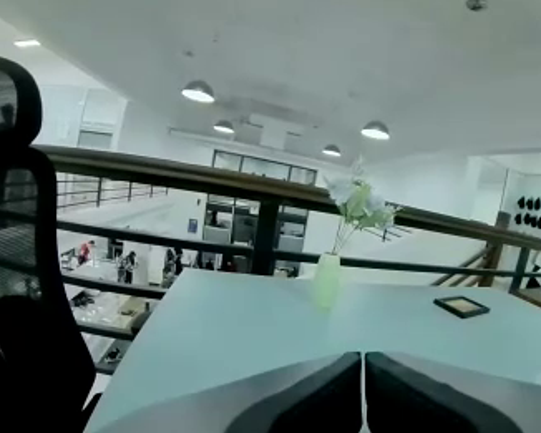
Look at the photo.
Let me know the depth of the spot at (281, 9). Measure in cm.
about 279.4 cm

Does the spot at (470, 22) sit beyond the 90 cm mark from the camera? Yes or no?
yes

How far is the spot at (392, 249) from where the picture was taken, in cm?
about 242.9 cm

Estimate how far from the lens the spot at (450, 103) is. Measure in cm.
about 318.6 cm

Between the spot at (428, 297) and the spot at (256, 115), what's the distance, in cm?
about 601.2 cm

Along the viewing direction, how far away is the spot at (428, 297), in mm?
about 619 mm

